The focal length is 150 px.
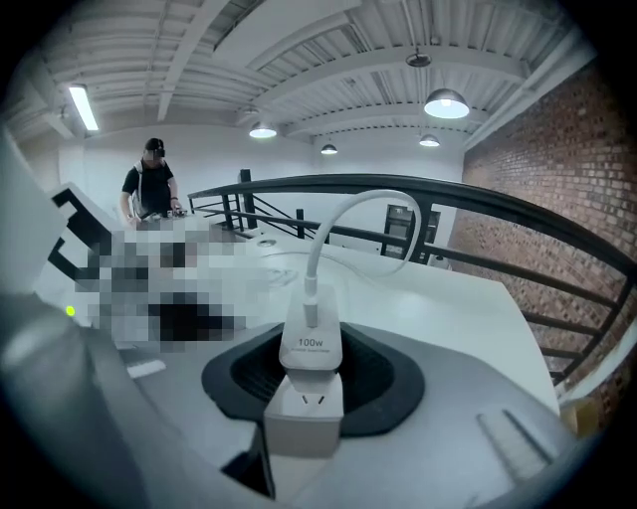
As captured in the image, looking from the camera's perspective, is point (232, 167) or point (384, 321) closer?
point (384, 321)

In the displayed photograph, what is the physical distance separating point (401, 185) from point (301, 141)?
548.0cm

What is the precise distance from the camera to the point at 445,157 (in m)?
3.083

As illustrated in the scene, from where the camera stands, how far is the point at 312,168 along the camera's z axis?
17.366 feet

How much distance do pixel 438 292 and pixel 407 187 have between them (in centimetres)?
35.5

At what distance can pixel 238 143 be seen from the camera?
317.4 cm

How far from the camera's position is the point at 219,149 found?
2.902 m

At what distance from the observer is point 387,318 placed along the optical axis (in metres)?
0.205

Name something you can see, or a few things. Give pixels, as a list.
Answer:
- person (150, 184)
- white charger (311, 343)

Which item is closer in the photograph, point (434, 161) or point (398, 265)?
point (398, 265)

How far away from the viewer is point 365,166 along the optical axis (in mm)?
4438

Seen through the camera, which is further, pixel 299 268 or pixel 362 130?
pixel 362 130

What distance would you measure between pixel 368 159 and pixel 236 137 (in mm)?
3970

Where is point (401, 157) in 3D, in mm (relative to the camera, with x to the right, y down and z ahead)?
(2582, -2818, 3780)

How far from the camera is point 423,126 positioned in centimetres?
302.3

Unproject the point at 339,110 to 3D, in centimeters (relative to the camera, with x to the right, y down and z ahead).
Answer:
(60.4, -362.1, 303.9)

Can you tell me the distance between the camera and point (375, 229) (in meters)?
4.694

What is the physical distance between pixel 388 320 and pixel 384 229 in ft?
16.213
